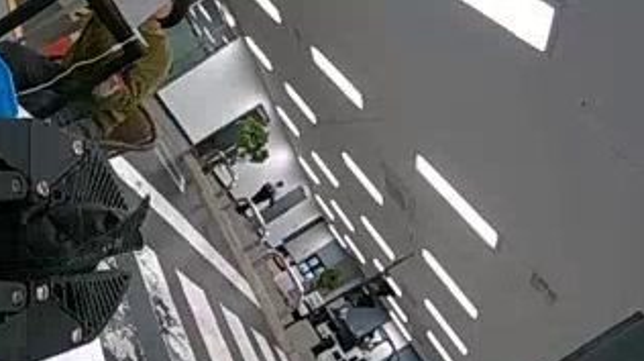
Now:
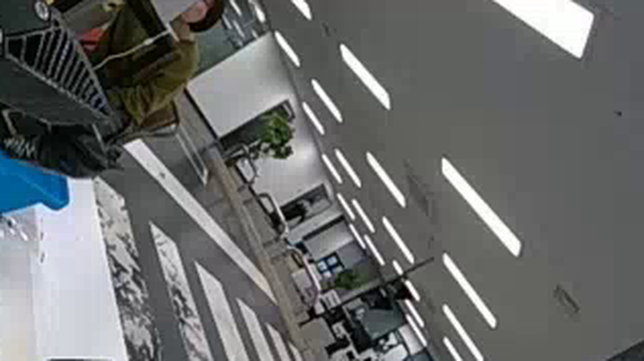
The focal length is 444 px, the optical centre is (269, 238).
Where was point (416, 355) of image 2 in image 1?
[401, 351]
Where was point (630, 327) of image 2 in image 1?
[605, 310]
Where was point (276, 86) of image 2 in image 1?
[249, 91]
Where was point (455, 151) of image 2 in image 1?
[429, 148]
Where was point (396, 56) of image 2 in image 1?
[366, 55]
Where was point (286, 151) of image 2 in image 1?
[262, 155]
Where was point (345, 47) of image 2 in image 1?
[316, 50]
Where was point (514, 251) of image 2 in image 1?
[491, 244]
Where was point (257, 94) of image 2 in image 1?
[231, 99]
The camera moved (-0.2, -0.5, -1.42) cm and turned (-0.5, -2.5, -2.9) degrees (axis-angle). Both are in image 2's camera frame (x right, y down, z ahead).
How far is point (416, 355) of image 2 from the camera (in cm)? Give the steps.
In image 1: (401, 351)
Lens distortion: small
With the camera's turn undone = (401, 351) rotated by (0.5, 2.5, 2.9) degrees = (416, 356)
Shift in y = 356 - 355 = 1 px, too small to triangulate
Depth by eye ≈ 1092.4 cm
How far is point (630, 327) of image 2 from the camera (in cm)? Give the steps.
In image 1: (605, 310)
Lens distortion: small
With the camera's turn undone = (605, 310) rotated by (0.5, 2.5, 2.9) degrees = (632, 326)
Shift in x = 632 - 630 = 2 px, too small to triangulate
Depth by eye ≈ 320.8 cm
